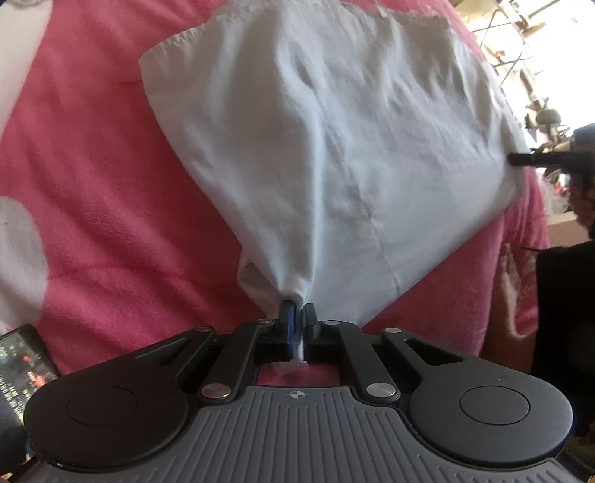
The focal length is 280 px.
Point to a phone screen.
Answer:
[22, 368]

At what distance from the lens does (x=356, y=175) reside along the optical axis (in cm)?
18.0

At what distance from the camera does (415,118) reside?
0.683ft

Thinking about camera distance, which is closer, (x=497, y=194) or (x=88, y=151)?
(x=88, y=151)

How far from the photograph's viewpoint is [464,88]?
24.8 centimetres

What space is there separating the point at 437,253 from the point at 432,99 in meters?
0.15

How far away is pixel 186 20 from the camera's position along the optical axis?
15.1 cm

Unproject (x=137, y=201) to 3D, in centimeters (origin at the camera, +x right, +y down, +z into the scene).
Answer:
(-8.8, -2.2, 13.4)

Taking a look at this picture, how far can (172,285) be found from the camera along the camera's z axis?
0.14 meters

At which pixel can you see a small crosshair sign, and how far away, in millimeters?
[296, 395], 57 millimeters

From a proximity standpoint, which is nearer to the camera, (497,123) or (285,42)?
(285,42)

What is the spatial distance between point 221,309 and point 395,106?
0.20 metres

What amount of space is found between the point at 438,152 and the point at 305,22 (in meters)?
0.16

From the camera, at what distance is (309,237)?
0.473ft

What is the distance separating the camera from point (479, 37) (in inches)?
52.45

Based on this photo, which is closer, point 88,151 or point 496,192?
point 88,151

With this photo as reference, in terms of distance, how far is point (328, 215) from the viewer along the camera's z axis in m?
0.17

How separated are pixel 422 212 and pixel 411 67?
151 millimetres

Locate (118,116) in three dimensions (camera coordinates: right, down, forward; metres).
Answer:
(-0.109, -0.076, 0.130)
